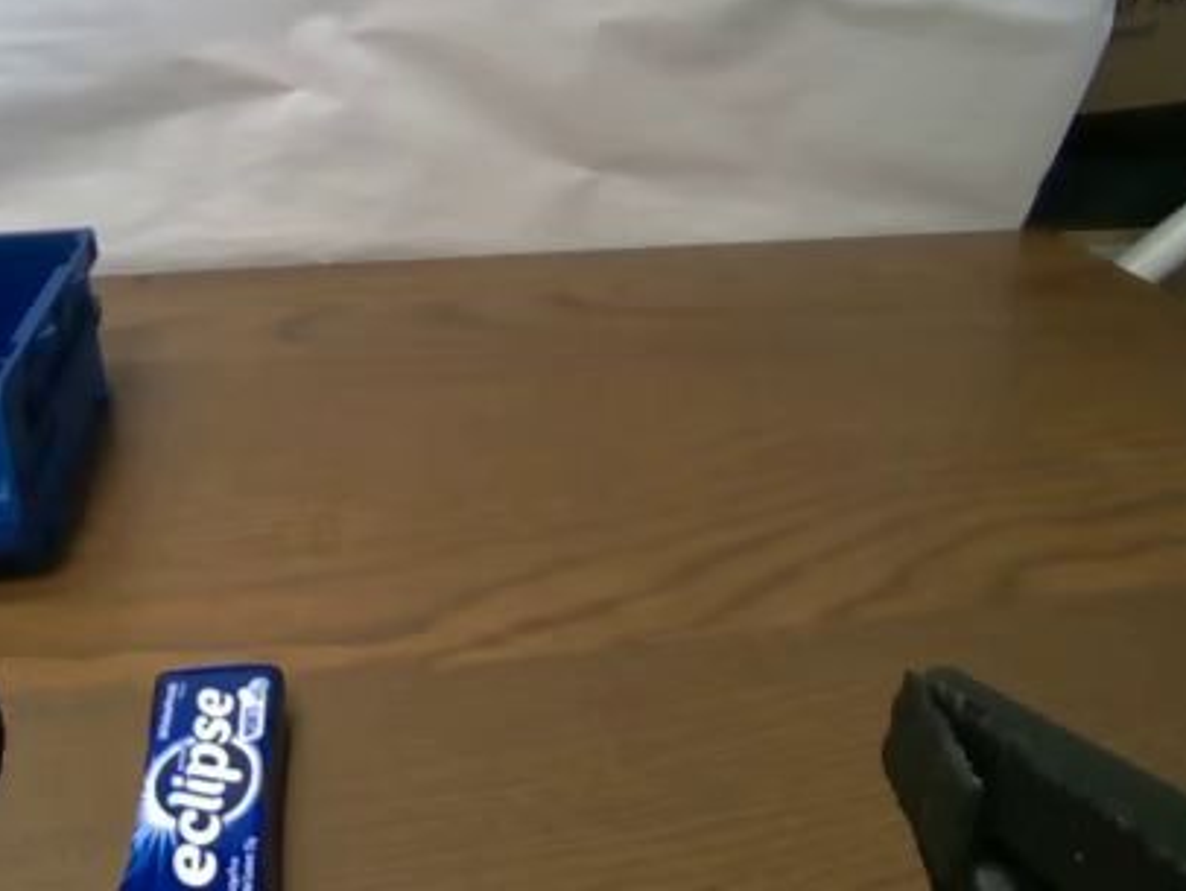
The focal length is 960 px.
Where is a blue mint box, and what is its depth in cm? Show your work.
Location: (208, 816)
Endpoints: (143, 774), (281, 781)
Size in the image = √((281 - 143)² + (781 - 774)²) = 138 px
Physical size ≈ 3.7 cm
Depth = focal length × physical size / size in the image = 960 × 3.7 / 138 = 25.7 cm
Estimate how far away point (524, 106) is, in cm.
58.8
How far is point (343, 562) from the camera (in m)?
0.373
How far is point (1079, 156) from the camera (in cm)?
78.4
